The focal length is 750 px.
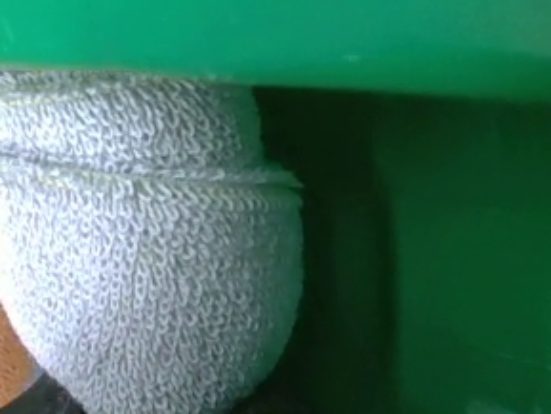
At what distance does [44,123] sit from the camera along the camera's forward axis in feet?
0.307

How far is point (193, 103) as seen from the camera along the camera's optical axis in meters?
0.094

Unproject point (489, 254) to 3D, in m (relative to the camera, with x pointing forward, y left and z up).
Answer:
(0.114, -0.031, -0.007)

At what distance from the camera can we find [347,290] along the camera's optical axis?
0.437 ft

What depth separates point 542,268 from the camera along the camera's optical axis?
0.110 meters

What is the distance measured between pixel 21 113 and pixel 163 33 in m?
0.042

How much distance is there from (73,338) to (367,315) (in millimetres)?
55

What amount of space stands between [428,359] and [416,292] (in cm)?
1.3

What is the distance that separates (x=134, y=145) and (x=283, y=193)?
22 millimetres

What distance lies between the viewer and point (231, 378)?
104 millimetres

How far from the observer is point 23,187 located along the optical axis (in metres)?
0.094

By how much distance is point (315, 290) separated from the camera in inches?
5.42

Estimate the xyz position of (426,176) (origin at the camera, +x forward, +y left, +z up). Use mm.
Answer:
(115, -22, 4)

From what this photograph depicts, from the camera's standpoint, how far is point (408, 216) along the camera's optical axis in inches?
4.72

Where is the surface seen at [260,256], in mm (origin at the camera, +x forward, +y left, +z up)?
(101, 2, -7)

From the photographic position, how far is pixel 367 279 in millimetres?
130

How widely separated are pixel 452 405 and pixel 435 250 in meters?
0.029
